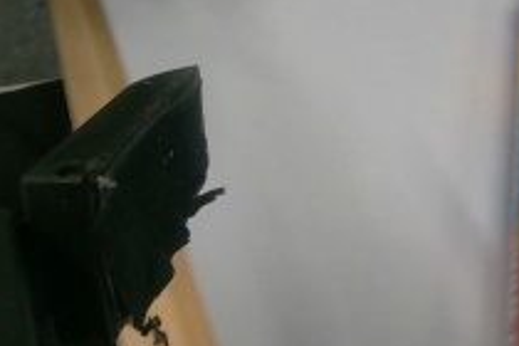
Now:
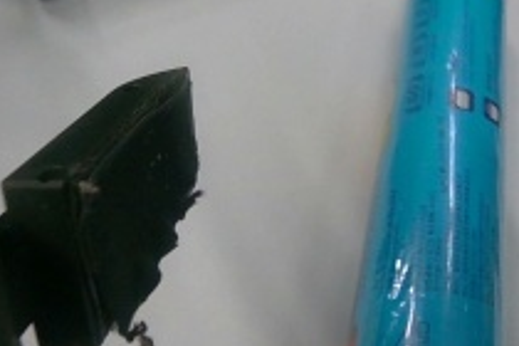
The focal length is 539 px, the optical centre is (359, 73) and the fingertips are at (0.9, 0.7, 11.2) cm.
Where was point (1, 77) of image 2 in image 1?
[184, 15]
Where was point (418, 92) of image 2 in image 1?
out of view
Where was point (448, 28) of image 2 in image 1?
out of view
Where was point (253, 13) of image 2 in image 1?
out of view
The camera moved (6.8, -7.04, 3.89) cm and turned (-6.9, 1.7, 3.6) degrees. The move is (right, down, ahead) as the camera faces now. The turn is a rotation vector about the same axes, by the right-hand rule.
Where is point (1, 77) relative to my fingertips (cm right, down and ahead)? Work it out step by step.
Match in image 1: (184, 15)
Lens distortion: small
Corrected for the turn = (184, 15) rotated by (6.9, -1.7, -3.6) degrees = (157, -41)
Disparity in x = 157 - 1 = 156 px
Pixels from centre = 157 - 359 = -202 px
Depth = (focal length * move right - pixels from centre * move ahead) / disparity = (539 * 6.8 - (-202) * 3.89) / 156 = (3665.2 - (-785.78)) / 156 = 4450.98 / 156 = 28.5 cm
Right of the camera ≈ -19.1 cm
Down from the camera ≈ 0.2 cm
From the fingertips = (right, down, depth) - fingertips = (-19.1, 0.2, 28.5) - (0.9, 0.7, 11.2) = (-20.0, -0.5, 17.3) cm
Between the fingers? no
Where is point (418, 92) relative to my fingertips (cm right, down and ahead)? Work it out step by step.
Match in image 1: out of view, so can't triangulate
Depth ≈ 25.0 cm
Right of the camera = (x - centre x) * depth / focal length = (418 - 359) * 25.0 / 539 = 2.7 cm
Down from the camera = (y - centre y) * depth / focal length = (92 - 73) * 25.0 / 539 = 0.9 cm
From the fingertips = (right, down, depth) - fingertips = (2.7, 0.9, 25.0) - (0.9, 0.7, 11.2) = (1.8, 0.2, 13.8) cm
Between the fingers? no
